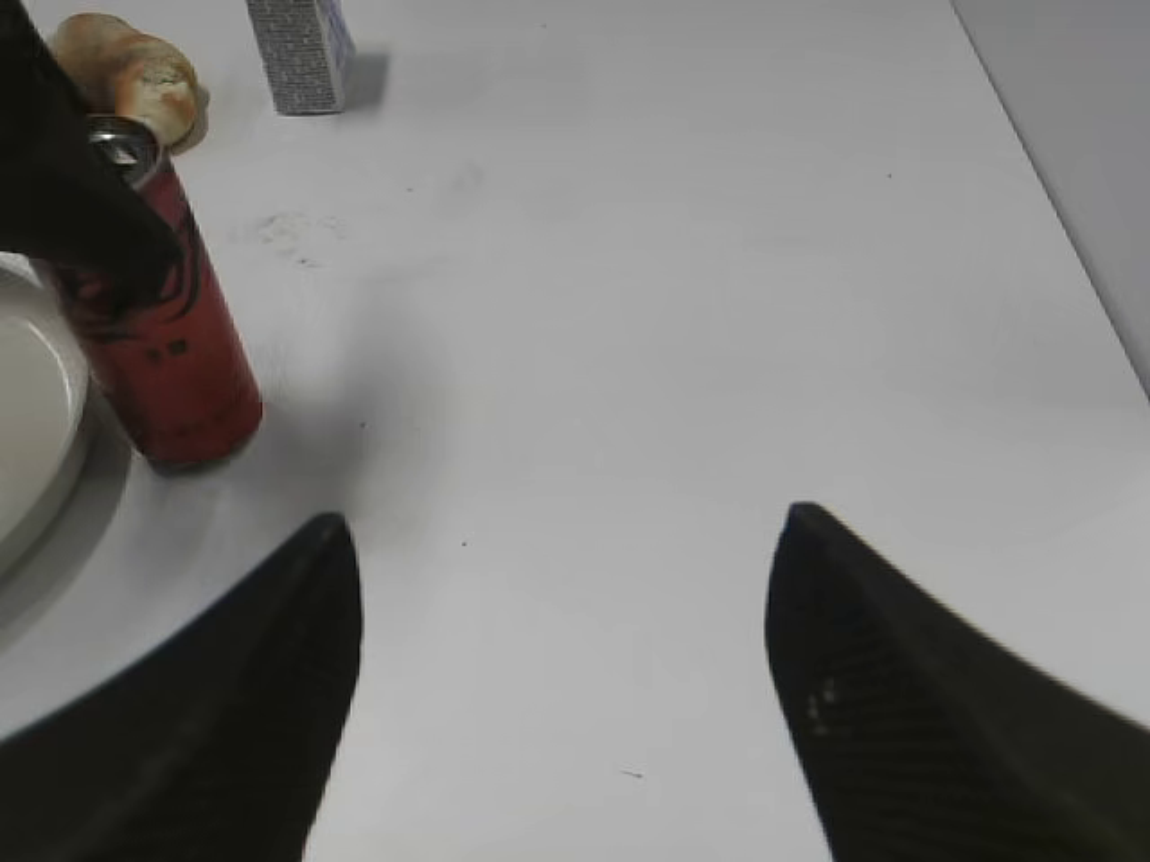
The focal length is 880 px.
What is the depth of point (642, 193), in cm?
49.4
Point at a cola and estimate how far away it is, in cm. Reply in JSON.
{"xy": [164, 343], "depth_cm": 33.5}
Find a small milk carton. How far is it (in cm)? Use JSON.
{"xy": [300, 51], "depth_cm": 52.1}
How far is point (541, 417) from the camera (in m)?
0.402
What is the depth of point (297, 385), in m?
0.424
